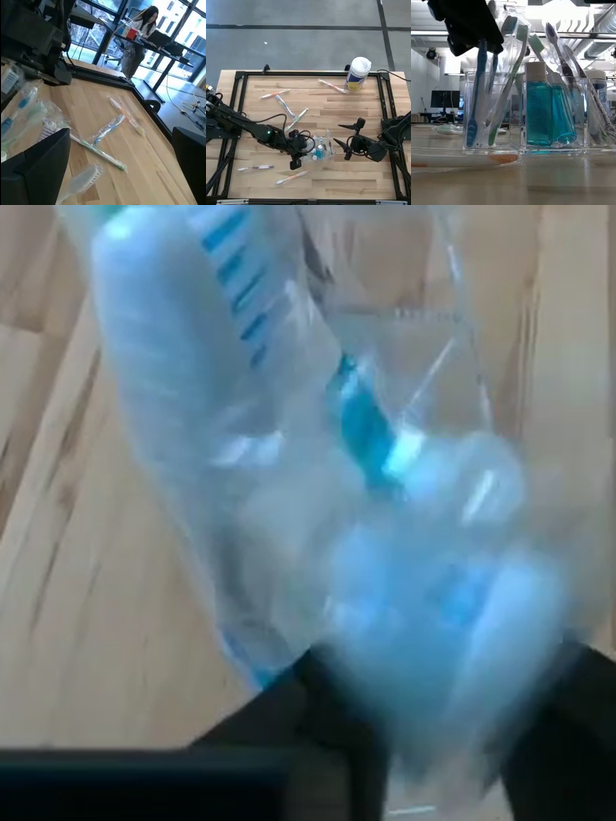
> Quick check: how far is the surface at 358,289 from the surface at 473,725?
Close to 8.9 inches.
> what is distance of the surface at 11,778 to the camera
Close to 1.4 inches.
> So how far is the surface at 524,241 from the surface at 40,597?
About 10.1 inches apart.
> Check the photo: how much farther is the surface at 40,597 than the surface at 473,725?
Depth difference is 5.1 inches.
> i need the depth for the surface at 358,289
It's 10.7 inches away.
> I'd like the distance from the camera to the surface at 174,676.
8.3 inches.
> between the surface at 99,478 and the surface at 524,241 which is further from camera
The surface at 524,241 is the more distant one.
